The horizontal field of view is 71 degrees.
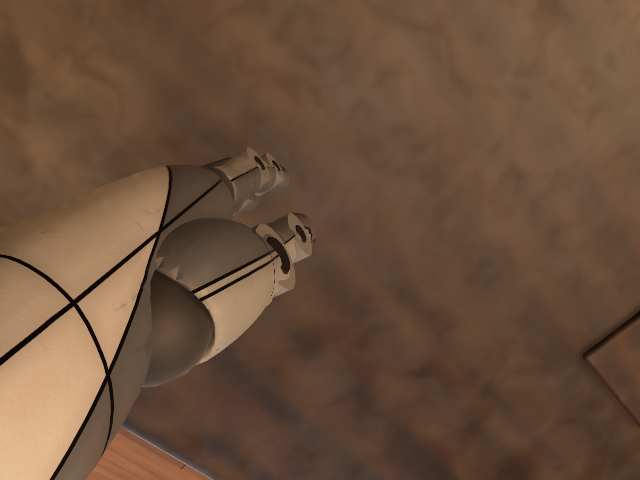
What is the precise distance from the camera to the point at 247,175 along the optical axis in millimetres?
163

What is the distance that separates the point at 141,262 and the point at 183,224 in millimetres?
19

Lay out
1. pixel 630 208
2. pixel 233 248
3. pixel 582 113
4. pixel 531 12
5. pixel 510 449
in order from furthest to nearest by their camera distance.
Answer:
pixel 510 449 > pixel 630 208 > pixel 582 113 > pixel 531 12 > pixel 233 248

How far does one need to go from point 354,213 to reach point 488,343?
6.69 inches

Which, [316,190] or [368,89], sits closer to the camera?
[368,89]

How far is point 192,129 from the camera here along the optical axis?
0.275m

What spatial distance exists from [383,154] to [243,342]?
0.568 ft

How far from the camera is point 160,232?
0.090 m

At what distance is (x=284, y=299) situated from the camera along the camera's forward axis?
1.082 ft

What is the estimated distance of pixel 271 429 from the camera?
375 mm

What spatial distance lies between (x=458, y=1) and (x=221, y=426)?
353mm

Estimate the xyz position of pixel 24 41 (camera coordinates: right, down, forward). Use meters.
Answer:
(-0.162, -0.109, 0.245)

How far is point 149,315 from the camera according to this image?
77 mm

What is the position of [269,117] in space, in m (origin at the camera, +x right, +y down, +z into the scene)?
(-0.032, -0.077, 0.279)

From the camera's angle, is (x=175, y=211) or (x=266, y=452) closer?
(x=175, y=211)

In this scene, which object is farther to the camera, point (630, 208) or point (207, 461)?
point (207, 461)

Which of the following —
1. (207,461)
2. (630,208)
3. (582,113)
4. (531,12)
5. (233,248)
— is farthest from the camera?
(207,461)

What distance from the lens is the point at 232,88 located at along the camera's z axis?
0.269 m

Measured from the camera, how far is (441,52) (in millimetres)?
280

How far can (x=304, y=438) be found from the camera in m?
0.384

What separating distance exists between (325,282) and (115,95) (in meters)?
0.183

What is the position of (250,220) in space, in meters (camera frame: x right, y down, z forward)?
(-0.047, -0.013, 0.303)

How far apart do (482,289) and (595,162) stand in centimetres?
12.3
